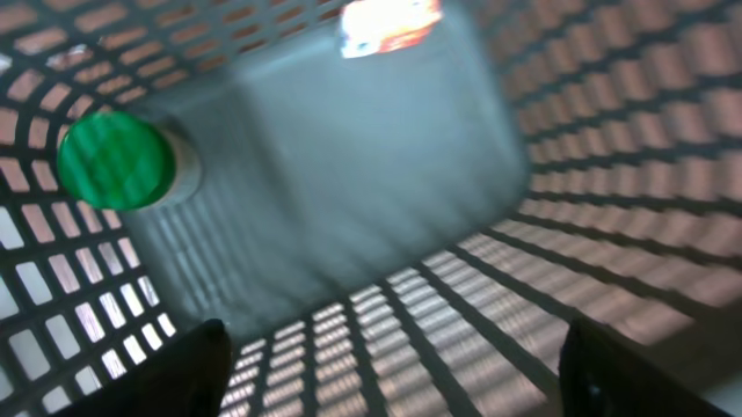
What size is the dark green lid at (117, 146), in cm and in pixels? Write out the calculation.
Real size ≈ 6.4 cm
Endpoints: (117, 112), (117, 209)
Apparent size = 209 - 112 = 97 px
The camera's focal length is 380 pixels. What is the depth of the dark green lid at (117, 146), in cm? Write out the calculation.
Distance = focal length × real size / apparent size = 380 × 6.4 / 97 = 25.1 cm
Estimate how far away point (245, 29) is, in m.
0.290
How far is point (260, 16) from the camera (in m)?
0.283
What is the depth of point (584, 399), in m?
0.081
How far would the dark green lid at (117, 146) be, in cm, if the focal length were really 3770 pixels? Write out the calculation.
Distance = focal length × real size / apparent size = 3770 × 6.4 / 97 = 248.7 cm
